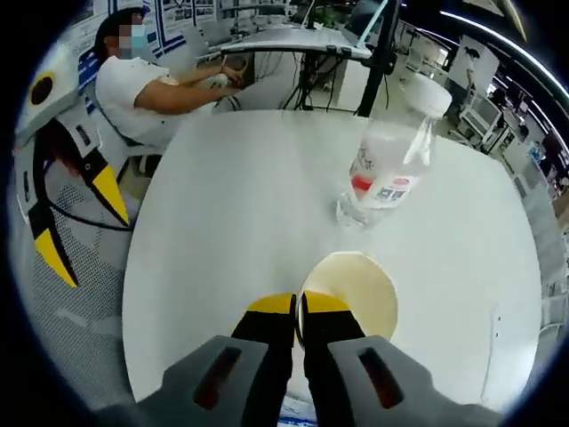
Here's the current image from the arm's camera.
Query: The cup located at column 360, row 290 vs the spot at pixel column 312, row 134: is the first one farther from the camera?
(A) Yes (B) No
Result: B
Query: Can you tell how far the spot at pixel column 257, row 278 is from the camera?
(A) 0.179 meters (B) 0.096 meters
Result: A
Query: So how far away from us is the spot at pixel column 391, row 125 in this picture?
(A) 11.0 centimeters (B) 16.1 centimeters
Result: A
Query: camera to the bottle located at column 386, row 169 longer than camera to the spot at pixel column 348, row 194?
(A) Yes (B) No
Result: B
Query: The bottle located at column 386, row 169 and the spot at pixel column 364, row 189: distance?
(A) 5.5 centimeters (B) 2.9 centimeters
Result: B
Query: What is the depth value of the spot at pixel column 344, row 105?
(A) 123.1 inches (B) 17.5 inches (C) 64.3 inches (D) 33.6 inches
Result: C
